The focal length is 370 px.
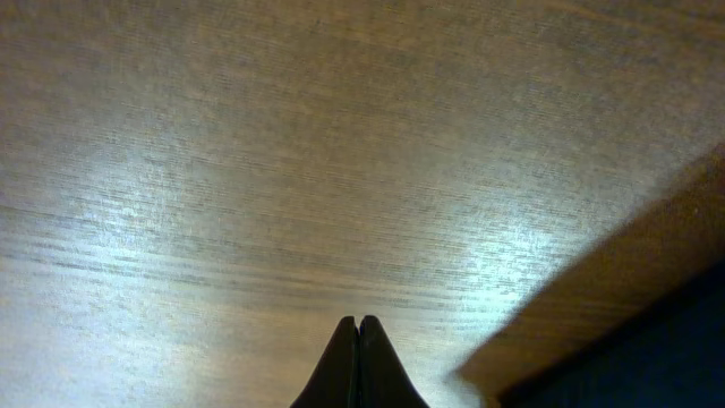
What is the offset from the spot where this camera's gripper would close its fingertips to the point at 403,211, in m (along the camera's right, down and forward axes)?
(0.019, -0.031, 0.078)

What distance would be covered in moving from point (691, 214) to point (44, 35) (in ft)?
0.92

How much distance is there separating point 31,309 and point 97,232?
0.09m

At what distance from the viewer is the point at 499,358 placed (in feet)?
0.76

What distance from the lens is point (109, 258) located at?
193 millimetres

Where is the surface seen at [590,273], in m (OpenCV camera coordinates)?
(0.119, 0.036, 0.192)

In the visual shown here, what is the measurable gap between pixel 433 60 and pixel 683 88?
97mm

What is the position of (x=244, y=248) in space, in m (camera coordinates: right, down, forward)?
(-0.061, 0.022, 0.187)

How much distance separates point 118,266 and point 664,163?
269 mm

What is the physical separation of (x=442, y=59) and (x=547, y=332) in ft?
0.57

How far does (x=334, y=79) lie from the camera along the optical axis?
0.14 m

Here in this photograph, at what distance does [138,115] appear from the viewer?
149 mm

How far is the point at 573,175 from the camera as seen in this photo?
161mm

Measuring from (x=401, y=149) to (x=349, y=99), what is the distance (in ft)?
0.10

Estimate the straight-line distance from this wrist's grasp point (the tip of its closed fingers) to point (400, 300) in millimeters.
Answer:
114

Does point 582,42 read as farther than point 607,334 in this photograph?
No

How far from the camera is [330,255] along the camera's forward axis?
18.9 cm

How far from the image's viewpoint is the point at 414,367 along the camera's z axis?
24.0cm

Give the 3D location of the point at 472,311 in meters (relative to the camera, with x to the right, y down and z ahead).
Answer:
(0.062, 0.061, 0.209)

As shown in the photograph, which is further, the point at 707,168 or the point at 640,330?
the point at 640,330

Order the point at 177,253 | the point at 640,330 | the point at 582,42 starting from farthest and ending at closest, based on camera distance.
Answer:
the point at 640,330, the point at 177,253, the point at 582,42

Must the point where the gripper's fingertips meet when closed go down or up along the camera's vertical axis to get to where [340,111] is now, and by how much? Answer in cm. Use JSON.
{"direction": "up", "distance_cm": 7.1}

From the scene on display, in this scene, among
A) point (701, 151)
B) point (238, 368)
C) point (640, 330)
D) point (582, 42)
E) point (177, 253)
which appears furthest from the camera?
point (238, 368)

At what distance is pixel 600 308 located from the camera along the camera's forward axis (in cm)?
20.6

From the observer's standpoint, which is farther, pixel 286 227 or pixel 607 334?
pixel 607 334

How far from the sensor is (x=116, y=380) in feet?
0.84

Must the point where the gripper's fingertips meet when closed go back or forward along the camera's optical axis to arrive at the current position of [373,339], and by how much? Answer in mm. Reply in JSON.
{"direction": "back", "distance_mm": 17}
